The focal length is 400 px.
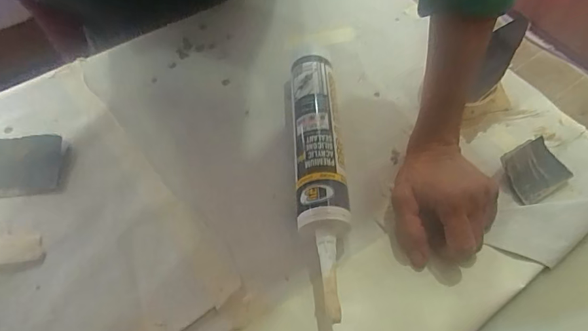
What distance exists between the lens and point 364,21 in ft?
1.807

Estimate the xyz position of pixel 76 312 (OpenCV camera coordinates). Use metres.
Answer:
(-0.177, 0.121, 0.337)

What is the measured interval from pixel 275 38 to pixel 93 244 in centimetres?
31.9

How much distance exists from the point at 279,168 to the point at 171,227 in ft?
0.390

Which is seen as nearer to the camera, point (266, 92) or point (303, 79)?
point (303, 79)

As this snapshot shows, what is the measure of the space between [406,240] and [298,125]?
0.152 m

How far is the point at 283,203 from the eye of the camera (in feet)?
1.300

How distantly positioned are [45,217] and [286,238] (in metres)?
0.221

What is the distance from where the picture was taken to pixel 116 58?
0.499 meters

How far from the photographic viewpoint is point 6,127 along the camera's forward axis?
439 millimetres

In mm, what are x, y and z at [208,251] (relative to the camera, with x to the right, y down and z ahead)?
(-76, 78, 366)

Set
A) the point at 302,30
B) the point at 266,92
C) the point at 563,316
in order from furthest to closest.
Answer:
the point at 302,30 → the point at 266,92 → the point at 563,316

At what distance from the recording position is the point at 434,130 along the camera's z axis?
37.5 centimetres

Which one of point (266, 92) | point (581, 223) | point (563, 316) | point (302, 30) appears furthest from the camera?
point (302, 30)

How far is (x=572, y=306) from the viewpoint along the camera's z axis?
338 mm

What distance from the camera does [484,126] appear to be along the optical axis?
0.448 metres

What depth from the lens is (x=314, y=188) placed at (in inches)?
13.84

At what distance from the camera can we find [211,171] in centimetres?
41.1

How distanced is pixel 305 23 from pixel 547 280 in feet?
1.359

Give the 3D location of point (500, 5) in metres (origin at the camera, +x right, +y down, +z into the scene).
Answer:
(0.170, -0.131, 0.326)

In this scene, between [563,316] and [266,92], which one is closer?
[563,316]

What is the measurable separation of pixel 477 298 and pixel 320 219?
0.512ft
